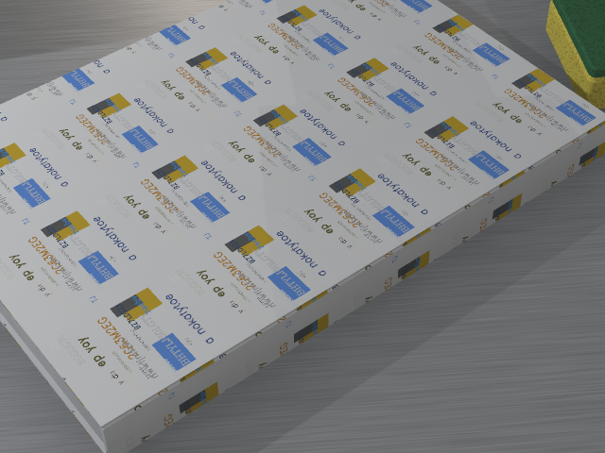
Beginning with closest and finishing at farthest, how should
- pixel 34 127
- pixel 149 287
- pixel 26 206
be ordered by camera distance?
1. pixel 149 287
2. pixel 26 206
3. pixel 34 127

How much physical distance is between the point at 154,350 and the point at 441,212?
125 mm

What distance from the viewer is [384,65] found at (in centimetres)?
52.7

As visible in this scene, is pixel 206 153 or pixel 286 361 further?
pixel 206 153

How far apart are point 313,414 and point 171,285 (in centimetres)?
7.1

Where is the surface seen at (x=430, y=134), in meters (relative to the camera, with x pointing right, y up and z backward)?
(0.053, 0.038, -0.495)

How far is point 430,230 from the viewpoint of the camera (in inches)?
18.05

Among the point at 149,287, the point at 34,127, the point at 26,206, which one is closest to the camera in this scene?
the point at 149,287

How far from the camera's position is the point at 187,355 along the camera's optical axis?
0.417 m

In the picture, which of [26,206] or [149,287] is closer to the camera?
[149,287]

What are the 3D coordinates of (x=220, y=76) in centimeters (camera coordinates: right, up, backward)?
(-3.6, 6.6, -52.3)

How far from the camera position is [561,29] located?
21.69 inches

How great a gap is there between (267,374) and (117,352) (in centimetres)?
5.6

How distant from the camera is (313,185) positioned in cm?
47.5

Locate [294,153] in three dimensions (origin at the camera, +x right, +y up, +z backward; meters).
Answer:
(-0.003, 0.030, -0.488)

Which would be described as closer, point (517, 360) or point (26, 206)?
point (517, 360)

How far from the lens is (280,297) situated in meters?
0.435

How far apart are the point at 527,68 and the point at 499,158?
6.1 centimetres

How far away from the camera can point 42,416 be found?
42.5cm

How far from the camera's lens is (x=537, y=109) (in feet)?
1.657

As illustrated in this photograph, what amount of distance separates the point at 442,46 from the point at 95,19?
17.5 centimetres

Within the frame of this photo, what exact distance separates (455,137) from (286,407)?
5.52 inches

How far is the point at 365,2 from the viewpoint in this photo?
0.560m
